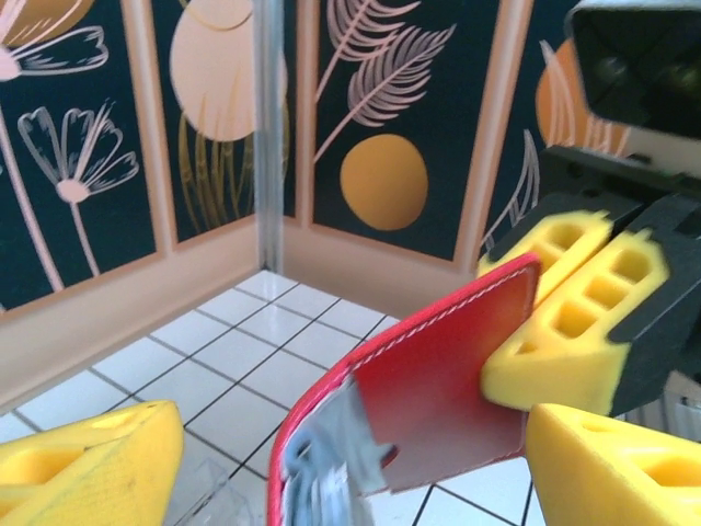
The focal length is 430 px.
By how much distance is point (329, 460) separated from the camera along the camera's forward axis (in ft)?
0.372

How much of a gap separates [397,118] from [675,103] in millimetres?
658

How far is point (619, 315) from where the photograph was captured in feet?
0.391

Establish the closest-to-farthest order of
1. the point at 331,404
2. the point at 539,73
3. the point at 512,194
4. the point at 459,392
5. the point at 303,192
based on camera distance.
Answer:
the point at 331,404 < the point at 459,392 < the point at 539,73 < the point at 512,194 < the point at 303,192

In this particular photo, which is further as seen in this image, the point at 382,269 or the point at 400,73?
the point at 382,269

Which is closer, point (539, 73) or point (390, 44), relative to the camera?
point (539, 73)

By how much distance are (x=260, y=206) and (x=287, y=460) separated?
2.851ft

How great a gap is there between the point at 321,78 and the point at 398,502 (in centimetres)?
68.6

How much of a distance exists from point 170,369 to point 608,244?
635 millimetres

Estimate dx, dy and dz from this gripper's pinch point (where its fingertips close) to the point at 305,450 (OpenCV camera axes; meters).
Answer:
(-0.012, 0.010, 0.009)

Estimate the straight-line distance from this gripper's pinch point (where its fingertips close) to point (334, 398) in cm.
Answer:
1.2

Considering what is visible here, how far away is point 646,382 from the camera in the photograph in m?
0.135

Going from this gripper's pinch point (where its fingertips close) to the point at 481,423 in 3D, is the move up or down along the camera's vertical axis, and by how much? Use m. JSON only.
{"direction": "down", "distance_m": 0.019}

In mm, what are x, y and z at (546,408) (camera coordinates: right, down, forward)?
(40, 29, 87)

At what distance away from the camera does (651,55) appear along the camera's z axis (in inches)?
4.51

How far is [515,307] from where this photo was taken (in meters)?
0.122

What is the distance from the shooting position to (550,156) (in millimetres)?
173

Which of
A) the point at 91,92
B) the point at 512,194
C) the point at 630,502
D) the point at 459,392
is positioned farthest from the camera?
the point at 512,194

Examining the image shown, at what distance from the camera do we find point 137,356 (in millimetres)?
660

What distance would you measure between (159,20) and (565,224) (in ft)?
2.242

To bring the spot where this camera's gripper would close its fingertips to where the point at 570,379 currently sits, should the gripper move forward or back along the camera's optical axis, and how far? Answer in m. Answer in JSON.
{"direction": "forward", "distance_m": 0.029}

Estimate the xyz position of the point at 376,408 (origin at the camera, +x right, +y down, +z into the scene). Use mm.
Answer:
(7, 38, 116)

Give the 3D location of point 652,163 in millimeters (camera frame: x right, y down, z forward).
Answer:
(108, -36, 153)

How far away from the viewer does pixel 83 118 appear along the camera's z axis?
1.877 feet

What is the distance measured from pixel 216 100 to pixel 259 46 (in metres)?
0.139

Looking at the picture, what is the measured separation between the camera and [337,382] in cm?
10.1

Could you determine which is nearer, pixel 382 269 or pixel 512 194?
pixel 512 194
